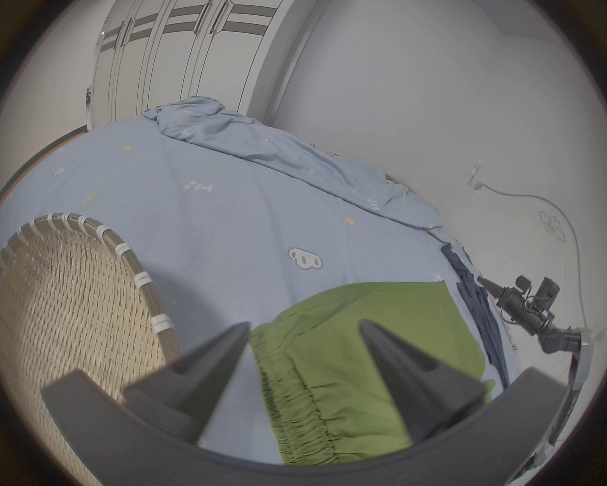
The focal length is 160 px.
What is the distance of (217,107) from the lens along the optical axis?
19.56 inches

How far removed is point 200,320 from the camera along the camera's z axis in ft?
0.41

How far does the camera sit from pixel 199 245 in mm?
178

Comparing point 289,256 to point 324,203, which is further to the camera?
point 324,203

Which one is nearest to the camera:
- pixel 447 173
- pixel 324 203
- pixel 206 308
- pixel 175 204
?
pixel 206 308

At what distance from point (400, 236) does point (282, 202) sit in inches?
14.34

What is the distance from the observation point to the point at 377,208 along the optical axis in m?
0.48

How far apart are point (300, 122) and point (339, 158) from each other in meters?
0.85

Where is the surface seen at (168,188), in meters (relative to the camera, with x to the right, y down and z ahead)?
(-0.224, -0.090, 0.216)

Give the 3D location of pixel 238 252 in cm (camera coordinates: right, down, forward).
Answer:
(-8.1, 1.2, 19.6)

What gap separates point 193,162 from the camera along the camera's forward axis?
0.971 ft

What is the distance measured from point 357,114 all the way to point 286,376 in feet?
5.15

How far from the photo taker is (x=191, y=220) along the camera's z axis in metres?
0.20

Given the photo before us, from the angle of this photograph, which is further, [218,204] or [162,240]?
[218,204]

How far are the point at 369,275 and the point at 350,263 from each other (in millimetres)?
42

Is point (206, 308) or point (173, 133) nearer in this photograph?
point (206, 308)

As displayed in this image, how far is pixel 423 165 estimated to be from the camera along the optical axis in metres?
1.31

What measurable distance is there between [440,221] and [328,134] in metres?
1.08

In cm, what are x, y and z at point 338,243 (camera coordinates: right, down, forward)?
(6.2, 0.1, 29.4)

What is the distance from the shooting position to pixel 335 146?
1.28m

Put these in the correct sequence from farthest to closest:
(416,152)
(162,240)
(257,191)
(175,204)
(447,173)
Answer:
(416,152) > (447,173) > (257,191) > (175,204) > (162,240)

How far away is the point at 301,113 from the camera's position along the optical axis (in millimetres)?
1103

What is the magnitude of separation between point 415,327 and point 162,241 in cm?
36.7
